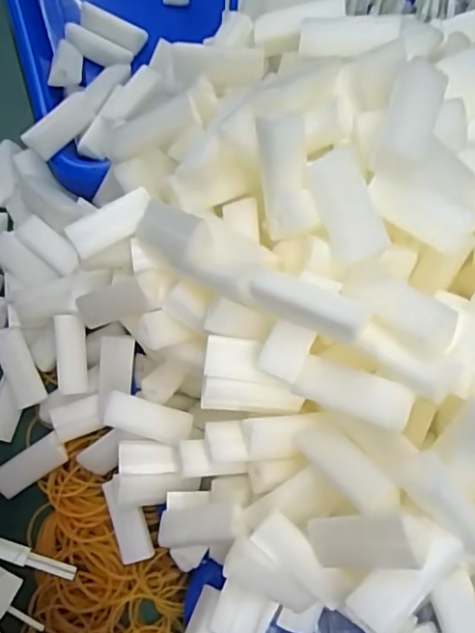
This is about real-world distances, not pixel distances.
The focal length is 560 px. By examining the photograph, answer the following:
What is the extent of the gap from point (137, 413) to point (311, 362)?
9.6 cm

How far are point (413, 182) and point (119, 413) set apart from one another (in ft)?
0.552

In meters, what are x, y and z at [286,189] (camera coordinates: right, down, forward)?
(0.019, -0.052, 0.242)

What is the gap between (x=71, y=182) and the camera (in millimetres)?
346

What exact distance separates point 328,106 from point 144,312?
0.401ft

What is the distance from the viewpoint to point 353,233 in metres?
0.242

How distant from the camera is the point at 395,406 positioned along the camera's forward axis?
22.1cm

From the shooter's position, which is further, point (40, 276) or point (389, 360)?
point (40, 276)

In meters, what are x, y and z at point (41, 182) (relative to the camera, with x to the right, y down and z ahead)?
(-0.121, -0.082, 0.344)

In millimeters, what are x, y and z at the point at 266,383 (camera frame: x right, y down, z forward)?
(12, 30, 249)

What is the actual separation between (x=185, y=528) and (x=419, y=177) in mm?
185

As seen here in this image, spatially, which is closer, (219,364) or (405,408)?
(405,408)

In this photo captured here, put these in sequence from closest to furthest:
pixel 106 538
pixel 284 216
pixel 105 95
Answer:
pixel 284 216 → pixel 106 538 → pixel 105 95

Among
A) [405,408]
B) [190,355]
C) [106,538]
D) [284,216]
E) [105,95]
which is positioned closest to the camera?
[405,408]

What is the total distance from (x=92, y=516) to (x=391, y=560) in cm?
17.1

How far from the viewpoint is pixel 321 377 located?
232 mm

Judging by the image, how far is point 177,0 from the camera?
0.418 metres

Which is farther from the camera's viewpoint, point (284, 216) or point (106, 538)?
point (106, 538)

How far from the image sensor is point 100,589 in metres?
0.297

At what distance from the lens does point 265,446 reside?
0.819 ft

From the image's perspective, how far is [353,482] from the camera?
0.220 metres

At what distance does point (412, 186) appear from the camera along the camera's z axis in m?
0.242

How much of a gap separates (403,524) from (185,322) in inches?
5.05
